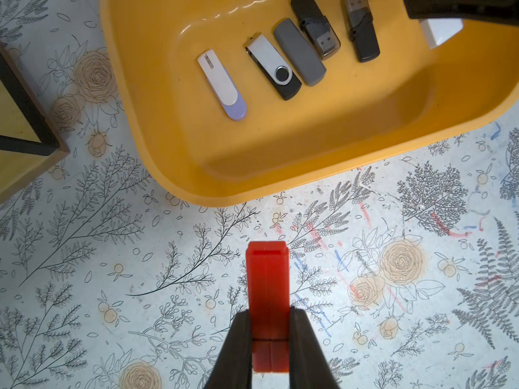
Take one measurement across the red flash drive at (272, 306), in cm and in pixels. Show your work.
True size ≈ 1.4 cm
Opposite edges: (249, 307), (289, 306)
Apparent size = sqrt((289 - 249)^2 + (307 - 306)^2) = 40 px
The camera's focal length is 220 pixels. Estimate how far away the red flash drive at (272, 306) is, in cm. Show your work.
Distance = focal length * true size / apparent size = 220 * 1.4 / 40 = 7.7 cm
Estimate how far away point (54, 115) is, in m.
0.19
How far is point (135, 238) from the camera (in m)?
0.20
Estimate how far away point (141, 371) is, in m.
0.20
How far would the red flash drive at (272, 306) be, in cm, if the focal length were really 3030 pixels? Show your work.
Distance = focal length * true size / apparent size = 3030 * 1.4 / 40 = 106.0 cm
